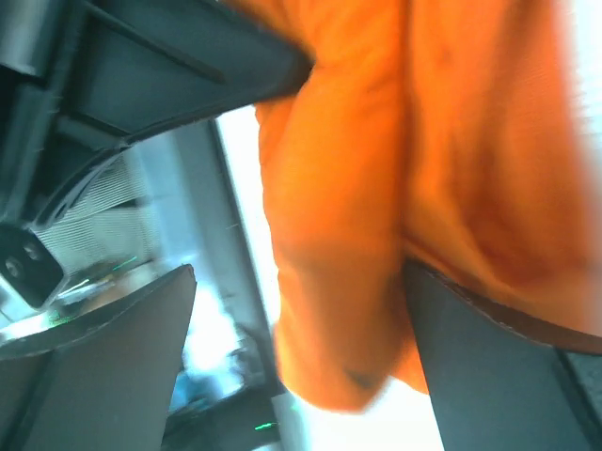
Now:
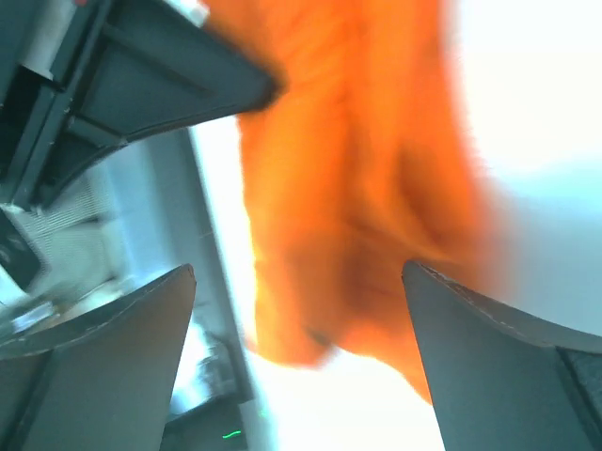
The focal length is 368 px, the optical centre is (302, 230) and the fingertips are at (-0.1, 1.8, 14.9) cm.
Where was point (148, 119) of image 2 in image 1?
[151, 116]
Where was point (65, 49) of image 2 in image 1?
[44, 37]
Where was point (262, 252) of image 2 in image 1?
[280, 263]
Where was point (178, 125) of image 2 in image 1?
[187, 120]
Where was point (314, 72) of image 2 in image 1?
[348, 48]
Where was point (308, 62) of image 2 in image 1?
[341, 35]
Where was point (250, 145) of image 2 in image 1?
[270, 139]
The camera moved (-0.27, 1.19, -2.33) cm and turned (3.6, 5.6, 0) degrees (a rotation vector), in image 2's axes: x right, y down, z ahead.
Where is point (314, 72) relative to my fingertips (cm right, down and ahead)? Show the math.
In image 1: (348, 48)
Lens distortion: small
With the camera's turn undone = (348, 48) rotated by (-3.6, -5.6, 0) degrees = (311, 77)
Disparity in y = 77 - 72 = 5 px, too small to triangulate
Depth ≈ 16.5 cm
Right of the camera = (x - centre x) * depth / focal length = (314 - 302) * 16.5 / 368 = 0.5 cm
Down from the camera = (y - centre y) * depth / focal length = (72 - 230) * 16.5 / 368 = -7.1 cm
From the fingertips = (right, down, depth) - fingertips = (0.5, -7.1, 16.5) - (-0.1, 1.8, 14.9) = (0.6, -8.9, 1.6) cm
Between the fingers? no
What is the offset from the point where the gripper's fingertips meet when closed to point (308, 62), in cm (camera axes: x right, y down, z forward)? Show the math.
In image 1: (341, 35)
Lens distortion: small
With the camera's turn undone = (341, 35) rotated by (-3.6, -5.6, 0) degrees = (304, 65)
Disparity in x = 304 - 308 = -4 px, too small to triangulate
Depth ≈ 16.6 cm
Right of the camera = (x - centre x) * depth / focal length = (308 - 302) * 16.6 / 368 = 0.3 cm
Down from the camera = (y - centre y) * depth / focal length = (62 - 230) * 16.6 / 368 = -7.6 cm
From the fingertips = (right, down, depth) - fingertips = (0.3, -7.6, 16.6) - (-0.1, 1.8, 14.9) = (0.4, -9.4, 1.7) cm
Between the fingers? no
